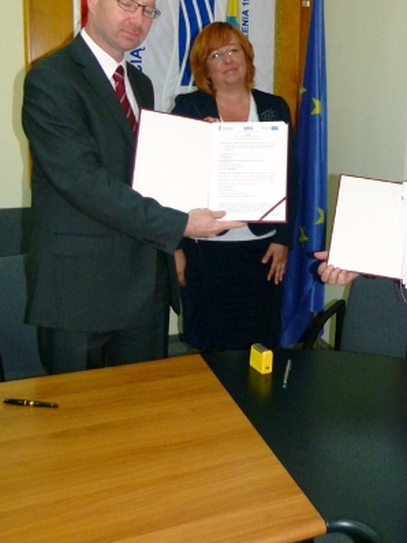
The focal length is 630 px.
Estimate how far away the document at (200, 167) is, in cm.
160.0
